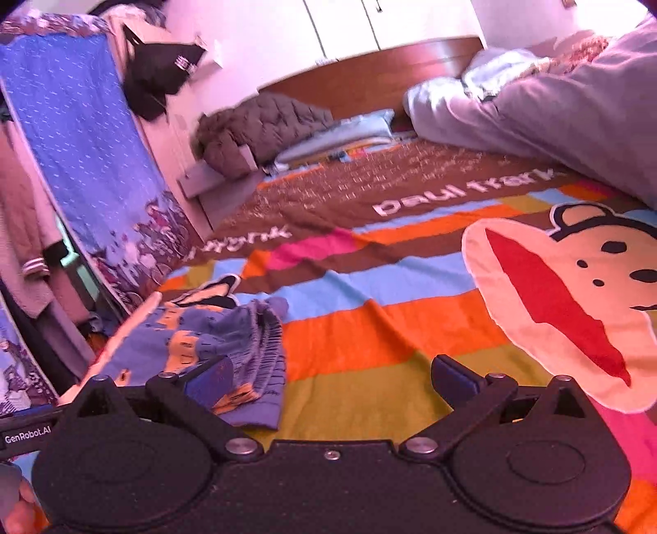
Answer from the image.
The depth at the surface at (379, 309) is 29.3 centimeters.
The surface at (445, 70) and the surface at (278, 281) sit about 186.6 centimeters from each other.
Relative to the surface at (459, 373), the surface at (338, 152) is further back by 125.2 centimeters.
